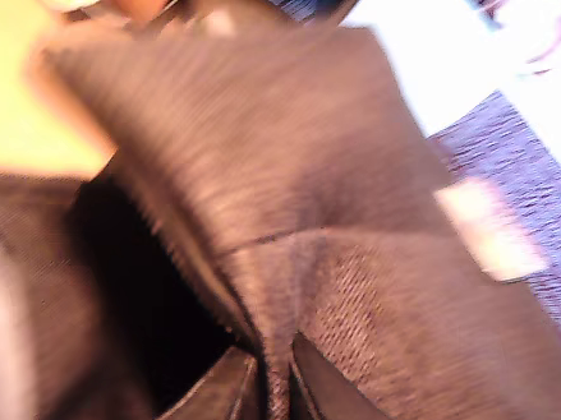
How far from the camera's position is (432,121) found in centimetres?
56.3

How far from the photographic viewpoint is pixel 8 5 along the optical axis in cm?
59.9

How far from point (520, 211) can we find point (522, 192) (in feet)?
0.057

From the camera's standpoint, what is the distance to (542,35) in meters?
0.484

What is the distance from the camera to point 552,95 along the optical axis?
1.600ft

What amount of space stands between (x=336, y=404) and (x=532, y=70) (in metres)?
0.472

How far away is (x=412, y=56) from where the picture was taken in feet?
1.848

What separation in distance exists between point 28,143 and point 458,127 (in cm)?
39.8

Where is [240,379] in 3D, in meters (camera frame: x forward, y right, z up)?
(0.102, -0.007, -0.030)

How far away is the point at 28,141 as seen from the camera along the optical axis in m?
0.533

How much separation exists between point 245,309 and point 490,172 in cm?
46.7

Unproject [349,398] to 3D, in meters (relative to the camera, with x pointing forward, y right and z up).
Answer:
(0.096, 0.011, -0.031)

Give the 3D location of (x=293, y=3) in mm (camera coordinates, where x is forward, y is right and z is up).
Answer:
(628, 13, 221)

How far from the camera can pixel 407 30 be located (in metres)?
0.562

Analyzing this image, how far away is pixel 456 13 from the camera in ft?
1.727

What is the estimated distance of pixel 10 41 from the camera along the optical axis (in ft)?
1.901

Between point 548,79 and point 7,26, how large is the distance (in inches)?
20.17
